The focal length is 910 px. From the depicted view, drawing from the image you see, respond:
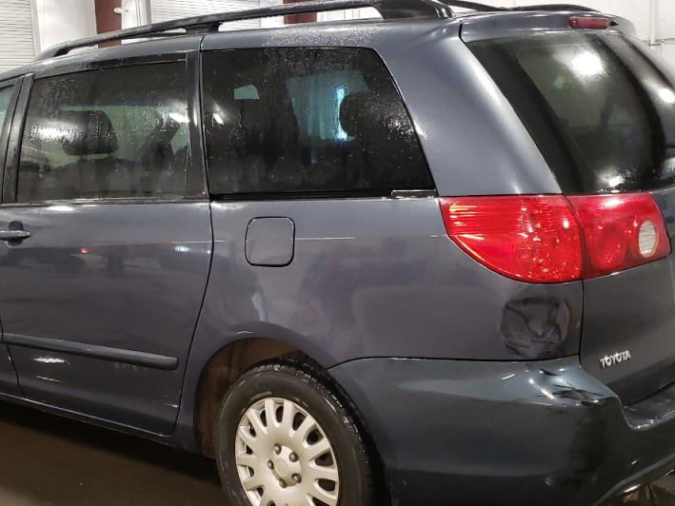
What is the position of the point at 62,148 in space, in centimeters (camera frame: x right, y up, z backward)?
(-93, 35, -303)

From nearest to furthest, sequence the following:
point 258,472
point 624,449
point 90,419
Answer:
point 624,449 < point 258,472 < point 90,419

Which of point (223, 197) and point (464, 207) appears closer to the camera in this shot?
point (464, 207)

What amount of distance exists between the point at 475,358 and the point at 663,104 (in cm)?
98

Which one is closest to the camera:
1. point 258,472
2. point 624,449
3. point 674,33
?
point 624,449

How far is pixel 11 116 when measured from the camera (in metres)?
3.21

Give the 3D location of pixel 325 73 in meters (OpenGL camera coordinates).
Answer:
(-0.03, 0.47, -2.43)

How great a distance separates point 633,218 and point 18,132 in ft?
6.95

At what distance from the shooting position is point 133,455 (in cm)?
340

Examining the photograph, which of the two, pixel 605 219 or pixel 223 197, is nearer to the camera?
pixel 605 219

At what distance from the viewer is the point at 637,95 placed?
2481mm

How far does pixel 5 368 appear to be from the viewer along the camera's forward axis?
3213 mm

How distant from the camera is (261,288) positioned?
7.79 feet

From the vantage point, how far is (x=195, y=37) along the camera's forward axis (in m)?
2.76

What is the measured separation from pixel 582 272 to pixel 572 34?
0.77m

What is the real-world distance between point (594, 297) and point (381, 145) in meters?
0.63

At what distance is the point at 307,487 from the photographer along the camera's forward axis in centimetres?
238

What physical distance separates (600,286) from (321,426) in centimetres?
76

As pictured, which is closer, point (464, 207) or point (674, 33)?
point (464, 207)

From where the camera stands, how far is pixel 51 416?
389 centimetres

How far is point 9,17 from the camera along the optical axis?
1688 centimetres

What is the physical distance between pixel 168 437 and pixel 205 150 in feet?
2.90

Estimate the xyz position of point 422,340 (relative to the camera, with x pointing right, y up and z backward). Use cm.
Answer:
(20, -21, -214)
